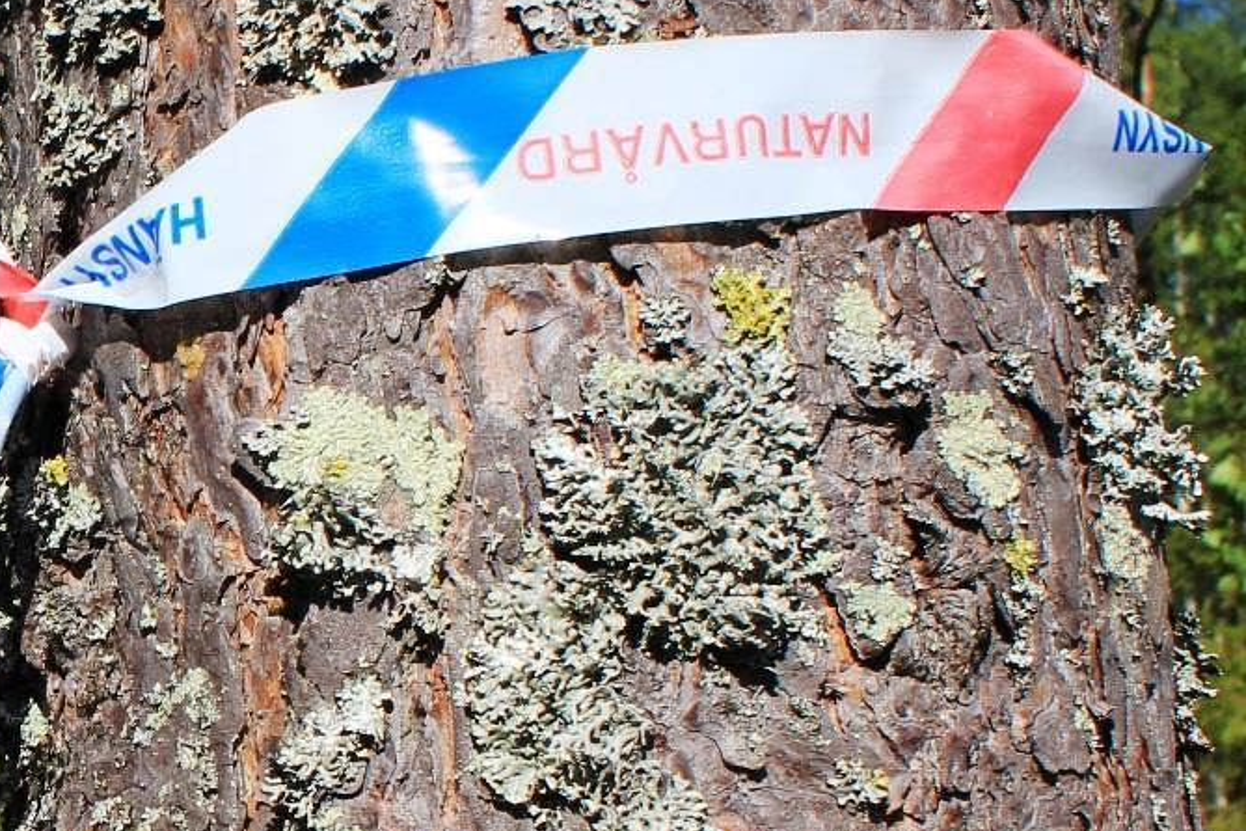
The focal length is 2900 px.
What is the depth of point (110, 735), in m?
0.499
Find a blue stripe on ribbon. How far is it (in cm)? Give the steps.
Pixel: (412, 168)
Endpoints: (244, 287), (578, 47)
Size in the image = √((578 - 244)² + (287 - 47)²) = 411 px
Physical size ≈ 6.6 cm
Distance from the camera = focal length × physical size / size in the image = 2900 × 6.6 / 411 = 46.6 cm
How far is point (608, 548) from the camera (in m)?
0.457
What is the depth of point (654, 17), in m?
0.463
